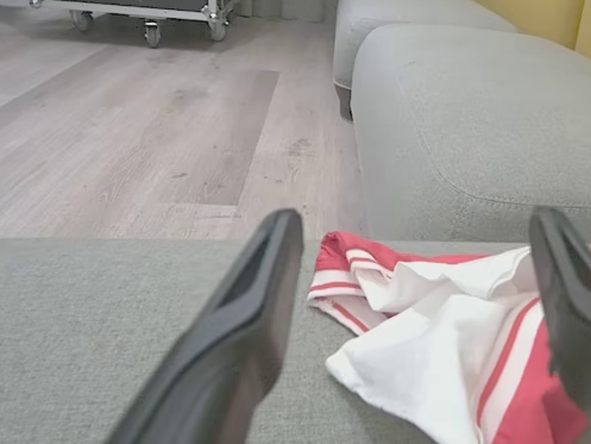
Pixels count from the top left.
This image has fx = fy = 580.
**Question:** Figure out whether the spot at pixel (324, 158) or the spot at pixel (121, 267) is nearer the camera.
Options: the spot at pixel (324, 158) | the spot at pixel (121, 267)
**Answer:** the spot at pixel (121, 267)

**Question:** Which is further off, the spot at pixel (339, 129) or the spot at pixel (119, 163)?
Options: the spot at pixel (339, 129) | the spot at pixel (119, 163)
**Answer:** the spot at pixel (339, 129)

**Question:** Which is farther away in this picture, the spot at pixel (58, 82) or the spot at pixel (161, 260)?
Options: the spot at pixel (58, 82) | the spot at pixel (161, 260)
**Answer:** the spot at pixel (58, 82)

